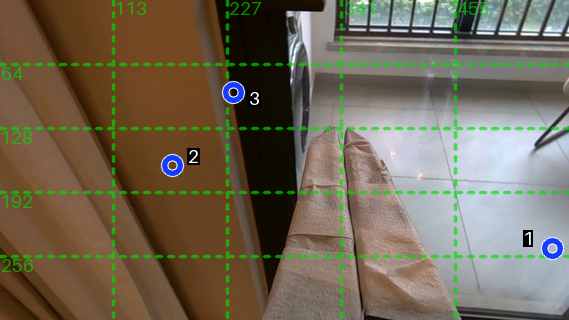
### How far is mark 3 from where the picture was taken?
63.6 cm.

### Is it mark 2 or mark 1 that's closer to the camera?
Mark 2.

